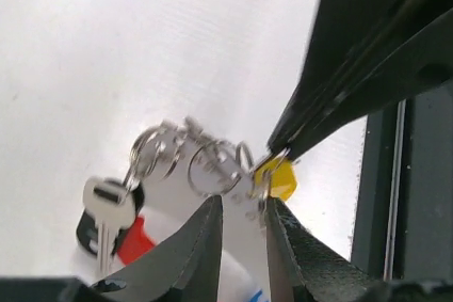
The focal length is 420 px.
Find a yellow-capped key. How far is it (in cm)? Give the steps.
Pixel: (281, 177)
Edge pixels: (270, 187), (291, 162)
Size in the image = sqrt((291 - 270)^2 + (187 - 162)^2) = 33 px
Physical size ≈ 1.3 cm
Distance = focal length * physical size / size in the image = 420 * 1.3 / 33 = 16.5 cm
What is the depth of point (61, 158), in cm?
23.8
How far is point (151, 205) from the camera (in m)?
0.173
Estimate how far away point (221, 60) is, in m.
0.291
